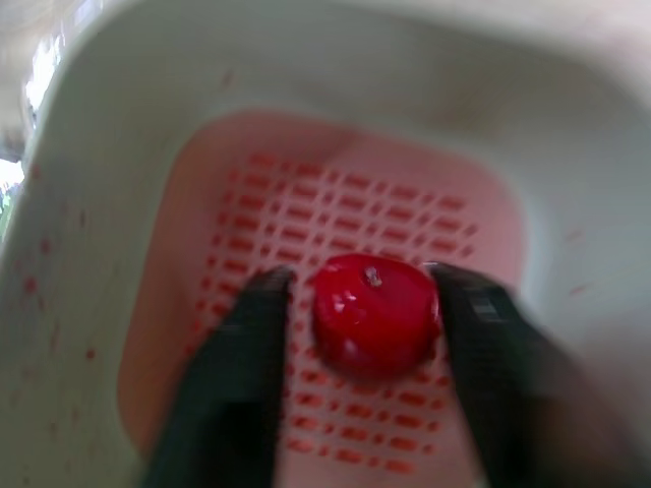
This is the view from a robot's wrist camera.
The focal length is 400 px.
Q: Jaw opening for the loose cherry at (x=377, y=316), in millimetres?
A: 28
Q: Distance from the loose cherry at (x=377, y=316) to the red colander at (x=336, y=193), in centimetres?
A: 6.3
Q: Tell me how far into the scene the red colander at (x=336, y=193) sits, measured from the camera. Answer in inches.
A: 5.4
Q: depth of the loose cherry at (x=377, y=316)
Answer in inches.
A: 3.2
